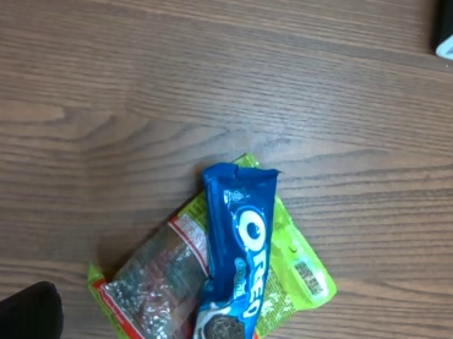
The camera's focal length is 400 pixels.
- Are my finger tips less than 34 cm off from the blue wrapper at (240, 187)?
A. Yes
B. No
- A
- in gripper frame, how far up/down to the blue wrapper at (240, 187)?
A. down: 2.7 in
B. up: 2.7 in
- A
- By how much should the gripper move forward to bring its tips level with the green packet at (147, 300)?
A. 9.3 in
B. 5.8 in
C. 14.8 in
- B
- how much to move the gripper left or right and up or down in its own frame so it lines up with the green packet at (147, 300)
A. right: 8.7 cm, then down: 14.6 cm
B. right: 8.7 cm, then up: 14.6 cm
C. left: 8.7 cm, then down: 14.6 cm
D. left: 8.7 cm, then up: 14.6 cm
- C
